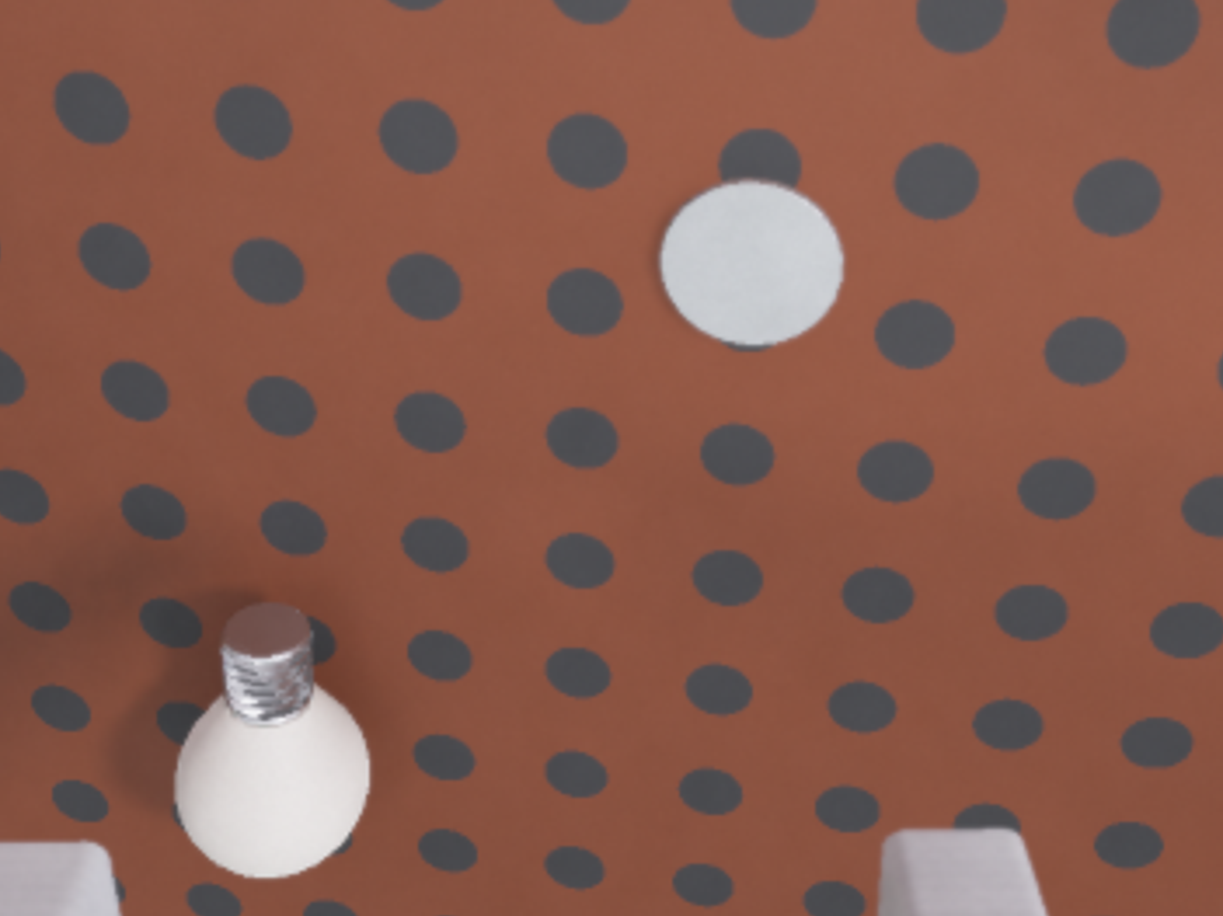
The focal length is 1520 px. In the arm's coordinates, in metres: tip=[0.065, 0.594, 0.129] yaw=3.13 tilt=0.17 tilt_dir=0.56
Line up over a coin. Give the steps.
Coin: pixel (750, 262)
Going straight down, the gripper lands at: (679, 217)
Offset right in the image ≈ 0.010 m
Offset up in the image ≈ -0.007 m
Image right, in the arm's axes = (cos(yaw), sin(yaw)) = (cos(3.13), sin(3.13)) = (-1.000, 0.012)
Image up, in the arm's axes = (-sin(yaw), cos(yaw)) = (-0.012, -1.000)
Move = offset right · image right + offset up · image up = 0.010 · (-1.000, 0.012) + (-0.007) · (-0.012, -1.000) = (-0.010, 0.007) m
New position = tip + move = (0.065, 0.594) + (-0.010, 0.007) = (0.055, 0.601) m
Distance to move = √((-0.010)² + 0.007²) = 0.012 m
Already lined up (within 0.02 m)? 0.012 < 0.02, so yes
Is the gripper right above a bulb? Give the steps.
Bulb: pixel (270, 754)
Going straight down, the gripper lands at: (679, 217)
Offset right in the image ≈ -0.061 m
Offset up in the image ≈ -0.086 m
Image right, in the arm's axes = (cos(yaw), sin(yaw)) = (cos(3.13), sin(3.13)) = (-1.000, 0.012)
Image up, in the arm's axes = (-sin(yaw), cos(yaw)) = (-0.012, -1.000)
Move = offset right · image right + offset up · image up = -0.061 · (-1.000, 0.012) + (-0.086) · (-0.012, -1.000) = (0.062, 0.085) m
New position = tip + move = (0.065, 0.594) + (0.062, 0.085) = (0.127, 0.679) m
Distance to move = √(0.062² + 0.085²) = 0.105 m
Lined up (within 0.02 m)? 0.105 ≥ 0.02, so no
